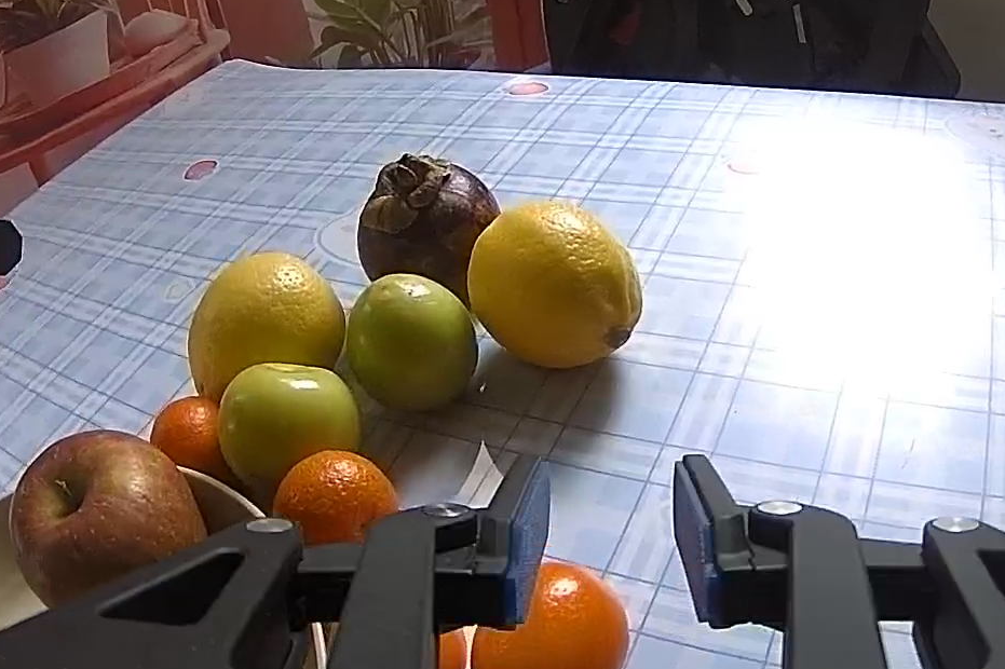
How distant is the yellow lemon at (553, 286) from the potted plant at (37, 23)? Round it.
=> Around 88 centimeters.
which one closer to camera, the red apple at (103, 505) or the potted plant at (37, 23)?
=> The red apple is nearer the lens.
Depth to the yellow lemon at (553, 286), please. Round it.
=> That's 26 centimeters.
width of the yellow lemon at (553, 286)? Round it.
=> Something like 6 centimeters.
